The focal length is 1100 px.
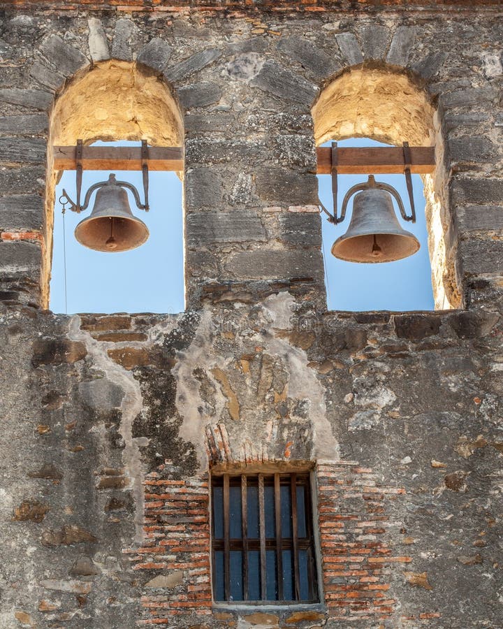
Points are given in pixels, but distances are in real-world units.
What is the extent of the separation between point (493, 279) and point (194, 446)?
2.07 meters

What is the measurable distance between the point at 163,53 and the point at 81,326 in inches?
80.5

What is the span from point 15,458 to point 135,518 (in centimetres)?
75

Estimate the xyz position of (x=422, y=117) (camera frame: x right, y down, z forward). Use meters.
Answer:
(1.17, -1.34, 7.54)

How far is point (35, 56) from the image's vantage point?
7.23 meters

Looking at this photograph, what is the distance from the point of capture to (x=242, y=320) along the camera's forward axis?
255 inches

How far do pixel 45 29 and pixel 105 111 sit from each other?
675mm

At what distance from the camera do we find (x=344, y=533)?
5945 mm

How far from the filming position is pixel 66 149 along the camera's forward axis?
7.17 meters

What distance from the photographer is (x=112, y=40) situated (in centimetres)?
732

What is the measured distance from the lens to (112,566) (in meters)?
5.82

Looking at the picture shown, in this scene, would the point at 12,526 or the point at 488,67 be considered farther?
the point at 488,67

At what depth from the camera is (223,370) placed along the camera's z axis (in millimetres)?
6348

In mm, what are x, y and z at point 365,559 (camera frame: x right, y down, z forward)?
(608, 1304, 5883)

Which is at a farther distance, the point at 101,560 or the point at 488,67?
the point at 488,67

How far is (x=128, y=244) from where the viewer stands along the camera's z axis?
7.14 metres

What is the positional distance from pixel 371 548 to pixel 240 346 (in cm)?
137

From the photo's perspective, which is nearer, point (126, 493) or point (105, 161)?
point (126, 493)

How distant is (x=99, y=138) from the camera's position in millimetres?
7832

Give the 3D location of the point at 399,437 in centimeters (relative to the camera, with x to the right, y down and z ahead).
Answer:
(83, 69, 619)

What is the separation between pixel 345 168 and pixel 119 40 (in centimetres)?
172
